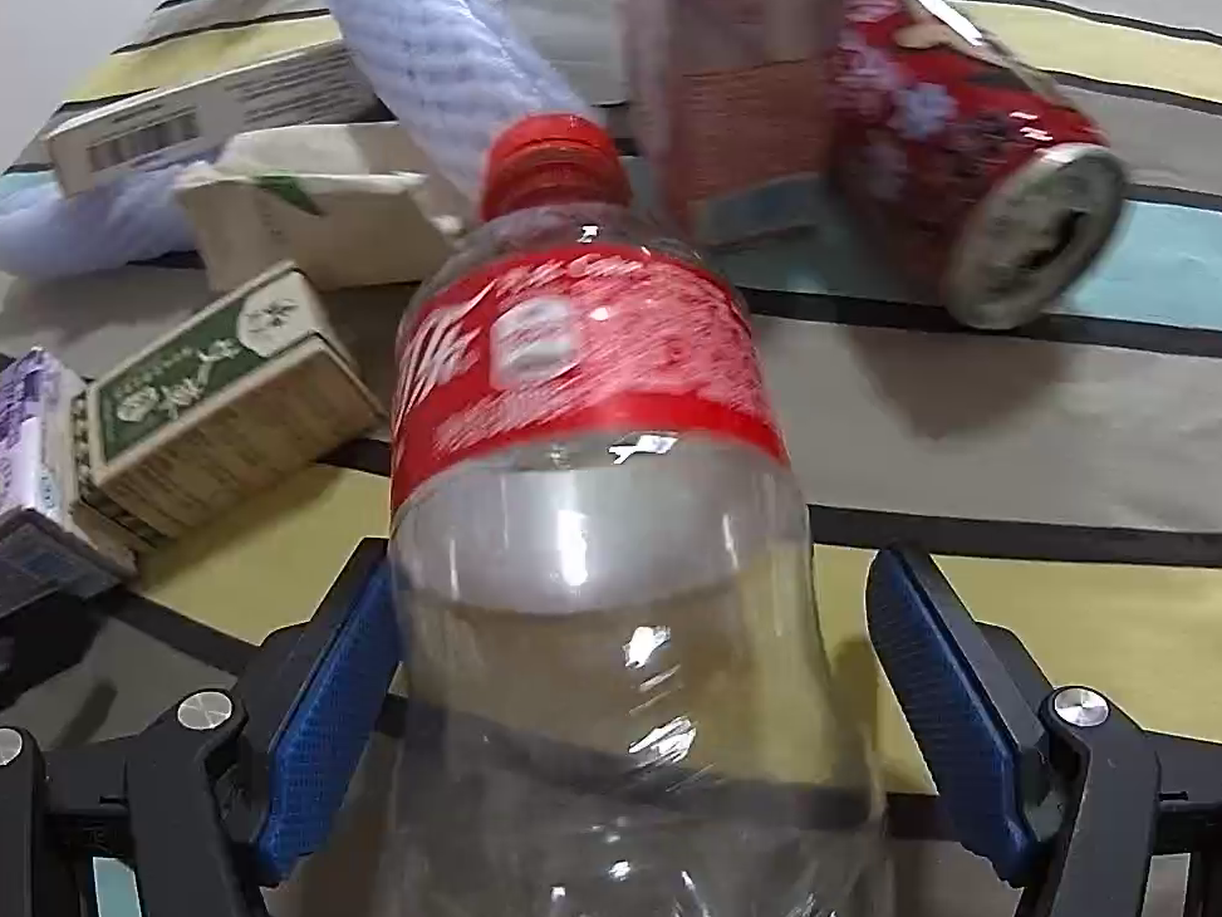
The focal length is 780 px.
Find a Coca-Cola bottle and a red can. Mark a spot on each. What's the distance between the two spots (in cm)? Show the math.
Coca-Cola bottle: pixel (639, 798), depth: about 7.8 cm
Red can: pixel (996, 191), depth: about 12.6 cm
Offset across the image: about 10.3 cm
Depth offset = 12.6 - 7.8 = 4.8 cm
Total distance = sqrt(offset across the image^2 + depth offset^2) = sqrt(10.3^2 + 4.8^2) = 11.4 cm
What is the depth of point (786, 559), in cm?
9.6
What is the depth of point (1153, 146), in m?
0.183
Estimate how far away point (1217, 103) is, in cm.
19.1
